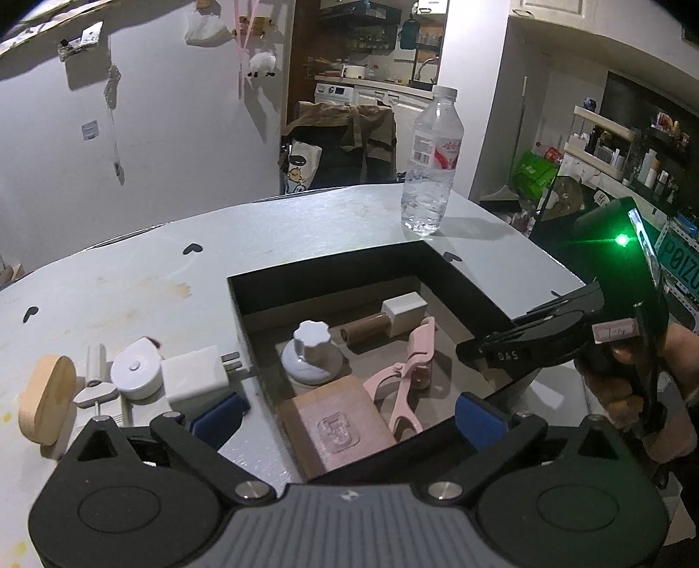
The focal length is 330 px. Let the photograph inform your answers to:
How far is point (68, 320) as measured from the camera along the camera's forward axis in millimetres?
274

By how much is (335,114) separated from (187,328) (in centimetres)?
98.7

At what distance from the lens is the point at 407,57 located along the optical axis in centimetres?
201.8

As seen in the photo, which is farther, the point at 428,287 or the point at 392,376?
the point at 428,287

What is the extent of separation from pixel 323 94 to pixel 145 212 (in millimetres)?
2229

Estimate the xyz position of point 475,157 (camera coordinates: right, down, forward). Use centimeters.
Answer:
(67.4, -85.3, 147.6)

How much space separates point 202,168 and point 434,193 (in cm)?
86.0

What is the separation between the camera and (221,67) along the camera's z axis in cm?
72.9

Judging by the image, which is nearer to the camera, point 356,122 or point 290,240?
point 290,240

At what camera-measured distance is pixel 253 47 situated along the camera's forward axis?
0.724 meters

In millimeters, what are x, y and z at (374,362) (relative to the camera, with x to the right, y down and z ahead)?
(23, 37, 283)

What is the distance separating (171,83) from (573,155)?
5.320ft

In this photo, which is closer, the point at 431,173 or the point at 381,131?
the point at 431,173

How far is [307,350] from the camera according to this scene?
0.801 ft

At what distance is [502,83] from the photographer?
3.848 feet

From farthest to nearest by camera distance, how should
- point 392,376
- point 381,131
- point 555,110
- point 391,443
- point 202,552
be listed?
1. point 555,110
2. point 381,131
3. point 392,376
4. point 391,443
5. point 202,552

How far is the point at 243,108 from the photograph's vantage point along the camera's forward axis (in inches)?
34.09

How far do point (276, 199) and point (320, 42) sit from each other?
3.025 meters

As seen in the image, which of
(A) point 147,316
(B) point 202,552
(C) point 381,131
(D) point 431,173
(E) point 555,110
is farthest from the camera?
(E) point 555,110

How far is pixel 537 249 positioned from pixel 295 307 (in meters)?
0.437

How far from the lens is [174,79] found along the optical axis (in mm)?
682

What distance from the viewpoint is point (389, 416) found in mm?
244

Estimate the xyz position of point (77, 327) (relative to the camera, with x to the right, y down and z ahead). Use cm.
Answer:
(-30.1, 0.8, 27.0)
